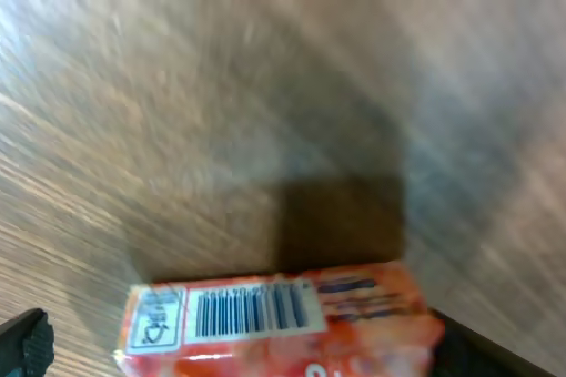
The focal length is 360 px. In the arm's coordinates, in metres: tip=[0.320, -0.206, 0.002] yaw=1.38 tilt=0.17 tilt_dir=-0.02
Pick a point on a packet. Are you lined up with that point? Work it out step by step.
Packet: pixel (326, 333)
Going straight down, the gripper lands at: (228, 286)
Offset right in the picture ≈ 0.021 m
Offset up in the picture ≈ 0.012 m (as if seen from straight overhead; perspective puts the point's pixel below the landing spot)
Picture right, in the arm's axes = (cos(yaw), sin(yaw)) = (cos(1.38), sin(1.38)) = (0.190, 0.982)
Picture up, in the arm's axes = (-sin(yaw), cos(yaw)) = (-0.982, 0.190)
Move = offset right · picture right + offset up · picture up = 0.021 · (0.190, 0.982) + 0.012 · (-0.982, 0.190) = (-0.008, 0.023) m
New position = tip + move = (0.320, -0.206) + (-0.008, 0.023) = (0.312, -0.183) m
Distance to move = √((-0.008)² + 0.023²) = 0.024 m
Lined up (within 0.02 m)? 0.024 ≥ 0.02, so no
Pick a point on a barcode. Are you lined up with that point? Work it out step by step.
Barcode: pixel (245, 311)
Going straight down, the gripper lands at: (228, 286)
Offset right in the picture ≈ 0.003 m
Offset up in the picture ≈ 0.010 m (as if seen from straight overhead; perspective puts the point's pixel below the landing spot)
Picture right, in the arm's axes = (cos(yaw), sin(yaw)) = (cos(1.38), sin(1.38)) = (0.190, 0.982)
Picture up, in the arm's axes = (-sin(yaw), cos(yaw)) = (-0.982, 0.190)
Move = offset right · picture right + offset up · picture up = 0.003 · (0.190, 0.982) + 0.010 · (-0.982, 0.190) = (-0.009, 0.005) m
New position = tip + move = (0.320, -0.206) + (-0.009, 0.005) = (0.311, -0.201) m
Distance to move = √((-0.009)² + 0.005²) = 0.010 m
Lined up (within 0.02 m)? 0.010 < 0.02, so yes
